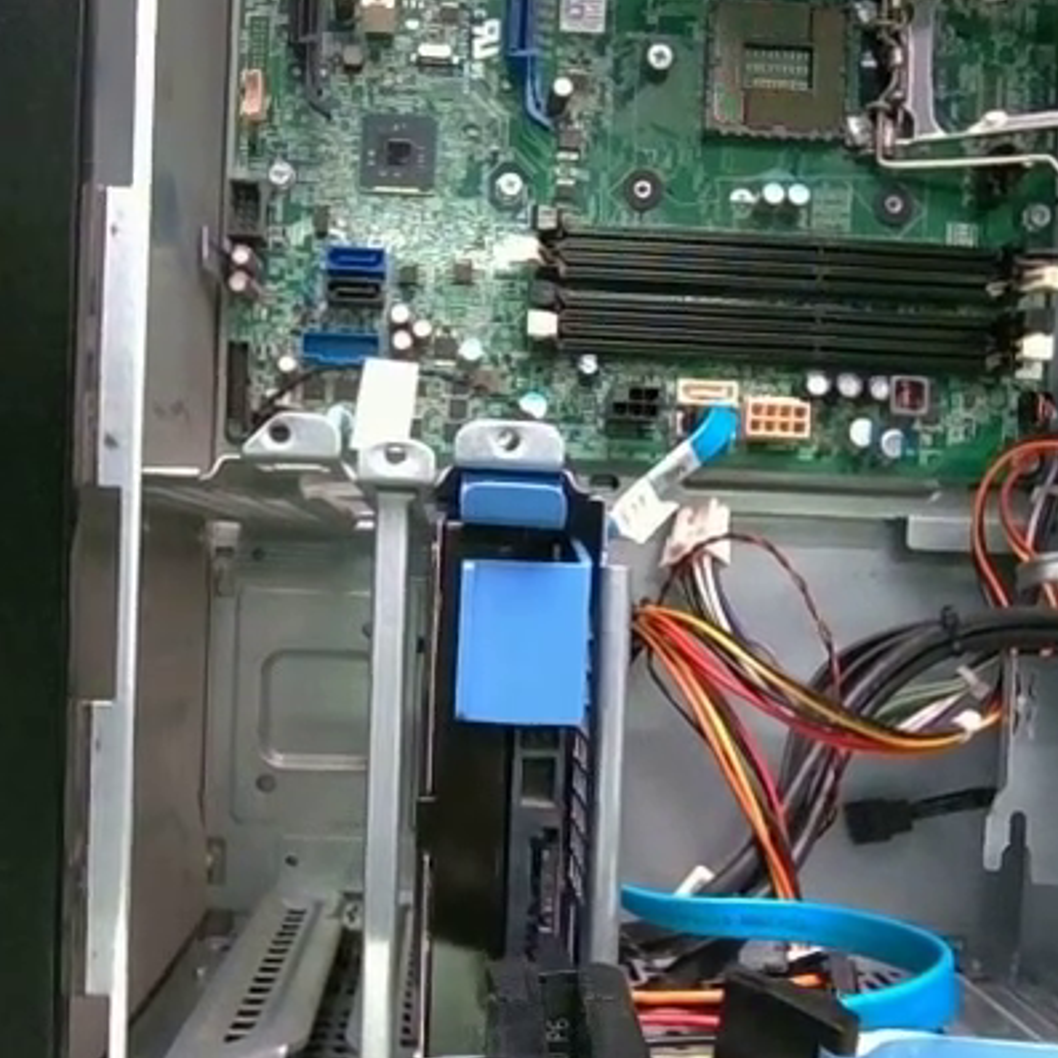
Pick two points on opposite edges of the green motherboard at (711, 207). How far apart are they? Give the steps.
Physical size ≈ 24.3 cm
Opposite edges: (232, 192), (1050, 218)
Size in the image = sqrt((1050 - 232)^2 + (218 - 192)^2) = 818 px
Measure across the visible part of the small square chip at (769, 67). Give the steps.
Physical size ≈ 4.1 cm
Opposite edges: (710, 64), (848, 73)
Size in the image = sqrt((848 - 710)^2 + (73 - 64)^2) = 138 px
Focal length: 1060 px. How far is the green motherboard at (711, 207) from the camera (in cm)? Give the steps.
Depth = focal length * physical size / size in the image = 1060 * 24.3 / 818 = 31.5 cm
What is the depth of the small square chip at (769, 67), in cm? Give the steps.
Depth = focal length * physical size / size in the image = 1060 * 4.1 / 138 = 31.5 cm
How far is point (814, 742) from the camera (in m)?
0.272
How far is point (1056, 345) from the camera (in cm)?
32.0
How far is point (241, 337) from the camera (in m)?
0.306
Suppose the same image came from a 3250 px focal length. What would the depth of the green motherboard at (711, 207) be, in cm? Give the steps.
Depth = focal length * physical size / size in the image = 3250 * 24.3 / 818 = 96.5 cm
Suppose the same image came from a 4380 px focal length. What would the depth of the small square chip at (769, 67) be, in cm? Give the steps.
Depth = focal length * physical size / size in the image = 4380 * 4.1 / 138 = 130.1 cm
